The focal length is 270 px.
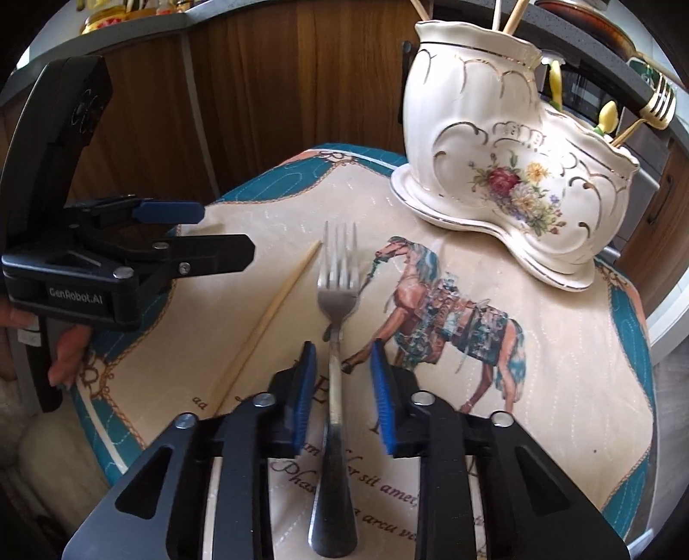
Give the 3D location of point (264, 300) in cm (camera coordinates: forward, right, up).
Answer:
(15.0, -4.7, -0.9)

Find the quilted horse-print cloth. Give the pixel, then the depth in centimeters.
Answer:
(538, 366), 11.7 centimeters

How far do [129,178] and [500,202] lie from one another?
541mm

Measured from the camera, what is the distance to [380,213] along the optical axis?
203mm

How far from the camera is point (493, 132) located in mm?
110

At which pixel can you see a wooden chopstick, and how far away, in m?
[275, 309], 0.146 m

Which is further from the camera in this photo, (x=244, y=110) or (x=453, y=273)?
(x=244, y=110)

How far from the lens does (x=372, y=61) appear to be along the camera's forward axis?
31.5 cm

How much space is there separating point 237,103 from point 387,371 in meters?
0.561

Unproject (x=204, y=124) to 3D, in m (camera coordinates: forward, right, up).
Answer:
(0.458, -0.316, 0.361)

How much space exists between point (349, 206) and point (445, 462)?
0.627 feet

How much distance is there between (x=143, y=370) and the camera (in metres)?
0.115

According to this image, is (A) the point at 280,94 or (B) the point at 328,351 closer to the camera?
(B) the point at 328,351

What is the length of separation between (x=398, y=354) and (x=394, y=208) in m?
0.126

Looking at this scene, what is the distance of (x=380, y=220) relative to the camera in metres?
0.198

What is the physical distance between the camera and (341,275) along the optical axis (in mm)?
152

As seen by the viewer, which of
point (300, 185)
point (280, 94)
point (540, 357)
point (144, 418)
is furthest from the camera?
point (280, 94)

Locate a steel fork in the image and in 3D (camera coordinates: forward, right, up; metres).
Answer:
(338, 275), at (0.153, -0.003, 0.005)

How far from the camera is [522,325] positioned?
136 millimetres

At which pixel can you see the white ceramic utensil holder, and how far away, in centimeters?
(495,142), 11.4 centimeters

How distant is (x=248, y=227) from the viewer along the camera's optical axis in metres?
0.193
